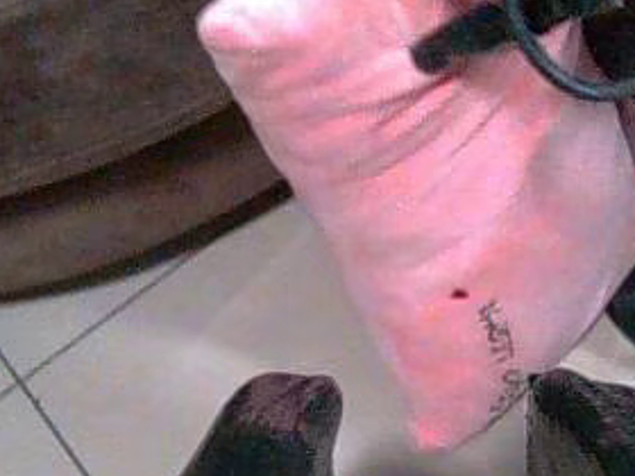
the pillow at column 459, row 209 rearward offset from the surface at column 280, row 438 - 15 inches
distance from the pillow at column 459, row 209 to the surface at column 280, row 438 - 15 inches
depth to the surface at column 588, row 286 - 22 inches
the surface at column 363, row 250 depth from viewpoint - 18 inches
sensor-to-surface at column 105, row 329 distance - 27 inches
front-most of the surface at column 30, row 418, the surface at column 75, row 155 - the surface at column 75, row 155
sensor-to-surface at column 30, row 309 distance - 28 inches
